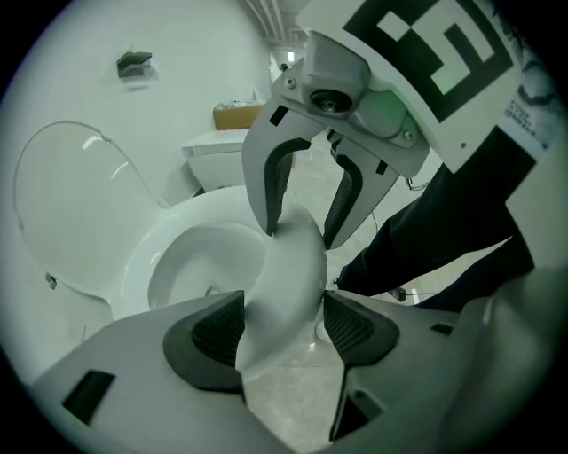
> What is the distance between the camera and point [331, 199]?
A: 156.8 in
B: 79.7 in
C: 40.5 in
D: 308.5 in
C
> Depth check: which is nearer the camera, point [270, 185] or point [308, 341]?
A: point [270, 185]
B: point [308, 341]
A
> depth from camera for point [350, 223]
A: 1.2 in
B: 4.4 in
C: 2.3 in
B
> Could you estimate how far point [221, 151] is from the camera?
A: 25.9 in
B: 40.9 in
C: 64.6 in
A
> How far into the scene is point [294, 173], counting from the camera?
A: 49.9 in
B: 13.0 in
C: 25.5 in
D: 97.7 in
A
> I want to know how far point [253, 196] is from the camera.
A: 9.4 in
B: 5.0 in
B
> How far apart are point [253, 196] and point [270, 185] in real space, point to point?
0.8 in
